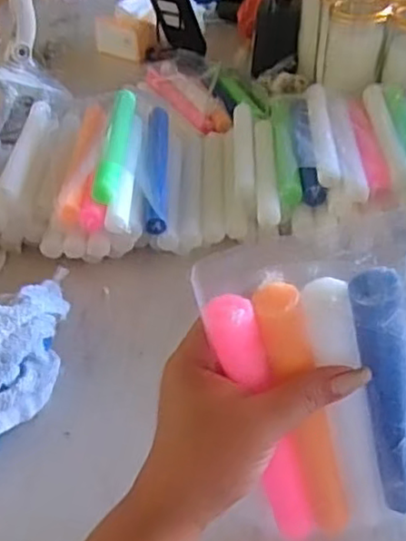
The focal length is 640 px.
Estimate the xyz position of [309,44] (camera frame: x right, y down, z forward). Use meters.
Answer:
(0.147, -0.312, 0.943)

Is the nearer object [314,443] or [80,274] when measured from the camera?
[314,443]

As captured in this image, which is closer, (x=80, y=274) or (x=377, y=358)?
(x=377, y=358)

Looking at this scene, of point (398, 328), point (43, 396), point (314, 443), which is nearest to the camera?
point (398, 328)

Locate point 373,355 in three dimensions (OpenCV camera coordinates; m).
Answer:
(0.084, 0.042, 0.313)

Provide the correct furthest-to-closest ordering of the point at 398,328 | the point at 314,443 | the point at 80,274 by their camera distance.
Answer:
the point at 80,274, the point at 314,443, the point at 398,328

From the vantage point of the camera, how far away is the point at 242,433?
30.1 centimetres

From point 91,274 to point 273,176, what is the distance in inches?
8.45

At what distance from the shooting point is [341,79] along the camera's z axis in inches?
33.08

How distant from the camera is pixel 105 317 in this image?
0.61 meters

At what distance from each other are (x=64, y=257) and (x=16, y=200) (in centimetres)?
7.5

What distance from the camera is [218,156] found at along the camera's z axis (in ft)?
2.52

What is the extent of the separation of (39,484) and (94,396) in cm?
8.9

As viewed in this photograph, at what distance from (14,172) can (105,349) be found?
22.6cm

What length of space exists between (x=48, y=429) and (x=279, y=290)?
27.3cm

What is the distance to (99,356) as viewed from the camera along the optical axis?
56.9 cm

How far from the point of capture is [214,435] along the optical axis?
301 mm

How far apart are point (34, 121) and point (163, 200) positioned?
0.22 m

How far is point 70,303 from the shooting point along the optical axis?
59.9 centimetres

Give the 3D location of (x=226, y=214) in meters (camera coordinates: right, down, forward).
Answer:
(0.024, -0.056, 0.671)

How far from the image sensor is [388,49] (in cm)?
83.6

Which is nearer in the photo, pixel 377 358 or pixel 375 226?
pixel 377 358

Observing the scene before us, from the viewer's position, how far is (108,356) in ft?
1.87
